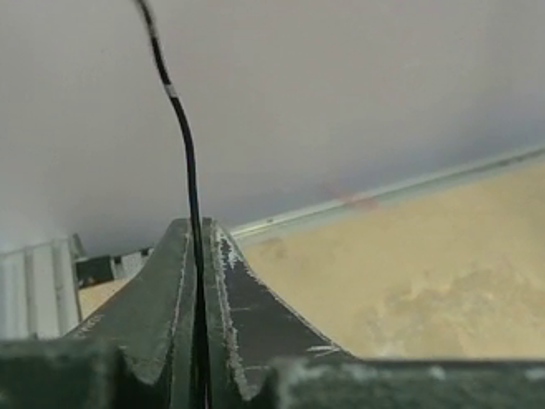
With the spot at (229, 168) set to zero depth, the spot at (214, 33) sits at -4.6in.
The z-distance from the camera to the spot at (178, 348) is 3.1in.
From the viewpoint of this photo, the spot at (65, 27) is 20.2in away.
